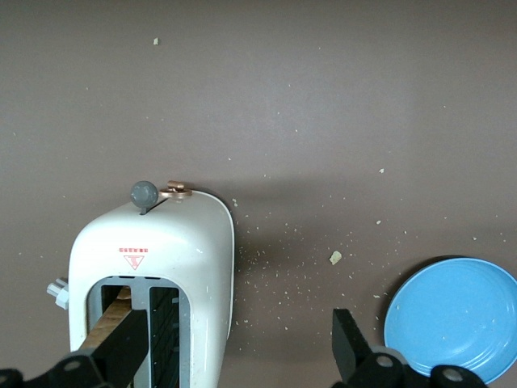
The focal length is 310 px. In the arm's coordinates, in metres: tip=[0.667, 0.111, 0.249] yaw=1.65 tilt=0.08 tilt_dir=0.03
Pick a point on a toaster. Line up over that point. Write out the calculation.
Toaster: pixel (202, 259)
Spot straight below the gripper: (254, 211)
Gap right in the image: about -0.040 m
Gap up in the image: about -0.006 m
Image right, in the arm's axes = (cos(yaw), sin(yaw)) = (cos(1.65), sin(1.65)) = (-0.079, 0.997)
Image up, in the arm's axes = (-sin(yaw), cos(yaw)) = (-0.997, -0.079)
Move = gap right * image right + gap up * image up = -0.040 * (-0.079, 0.997) + (-0.006) * (-0.997, -0.079) = (0.009, -0.039) m
Target = tip + move = (0.667, 0.111) + (0.009, -0.039) = (0.676, 0.072) m
Distance to move = sqrt(0.009^2 + (-0.039)^2) = 0.040 m
Lined up before moving (within 0.02 m)? 0.040 >= 0.02, so no
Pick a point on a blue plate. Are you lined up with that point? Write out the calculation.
Blue plate: pixel (452, 319)
Spot straight below the gripper: (254, 211)
Gap right in the image: about 0.279 m
Gap up in the image: about -0.164 m
Image right, in the arm's axes = (cos(yaw), sin(yaw)) = (cos(1.65), sin(1.65)) = (-0.079, 0.997)
Image up, in the arm's axes = (-sin(yaw), cos(yaw)) = (-0.997, -0.079)
Move = gap right * image right + gap up * image up = 0.279 * (-0.079, 0.997) + (-0.164) * (-0.997, -0.079) = (0.141, 0.291) m
Target = tip + move = (0.667, 0.111) + (0.141, 0.291) = (0.808, 0.402) m
Distance to move = sqrt(0.141^2 + 0.291^2) = 0.323 m
Lined up (within 0.02 m)? 0.323 >= 0.02, so no
